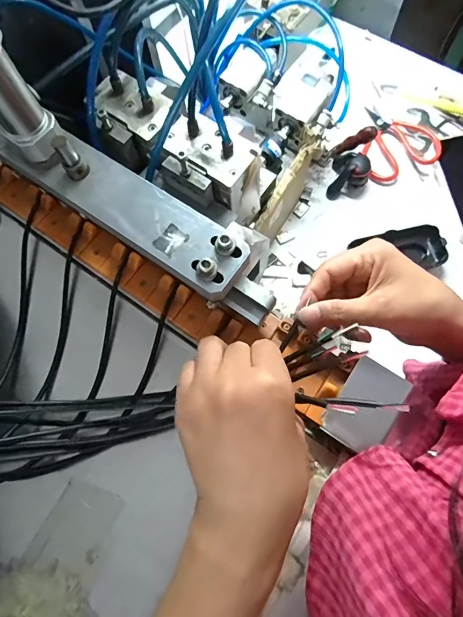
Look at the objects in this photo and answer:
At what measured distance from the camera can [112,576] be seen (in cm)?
26.6

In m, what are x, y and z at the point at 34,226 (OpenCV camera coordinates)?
(-0.175, -0.073, 0.345)

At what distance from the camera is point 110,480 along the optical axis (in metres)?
0.286

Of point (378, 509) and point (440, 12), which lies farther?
point (440, 12)

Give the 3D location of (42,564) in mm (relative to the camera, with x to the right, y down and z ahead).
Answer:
(-126, 171, 269)

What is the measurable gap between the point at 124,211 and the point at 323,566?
0.785 ft

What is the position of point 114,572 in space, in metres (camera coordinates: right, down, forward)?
(-0.078, 0.176, 0.267)

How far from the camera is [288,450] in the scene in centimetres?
19.4

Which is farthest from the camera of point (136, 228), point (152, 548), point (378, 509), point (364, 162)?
point (364, 162)

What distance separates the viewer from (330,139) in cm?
60.6

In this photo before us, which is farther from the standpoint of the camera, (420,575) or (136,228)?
(136,228)

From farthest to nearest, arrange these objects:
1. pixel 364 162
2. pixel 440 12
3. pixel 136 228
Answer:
pixel 440 12 → pixel 364 162 → pixel 136 228

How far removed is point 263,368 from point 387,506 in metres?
0.104

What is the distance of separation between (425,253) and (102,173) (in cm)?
37.0

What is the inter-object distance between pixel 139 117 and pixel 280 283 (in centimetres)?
23.3

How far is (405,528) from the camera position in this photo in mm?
204

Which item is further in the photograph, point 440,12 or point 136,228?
point 440,12

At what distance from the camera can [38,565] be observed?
0.884ft

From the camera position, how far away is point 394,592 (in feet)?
0.589

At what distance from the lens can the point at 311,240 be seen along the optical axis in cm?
46.2

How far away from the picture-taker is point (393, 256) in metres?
0.267

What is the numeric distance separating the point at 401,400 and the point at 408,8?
1546mm

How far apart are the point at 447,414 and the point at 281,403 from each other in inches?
4.55
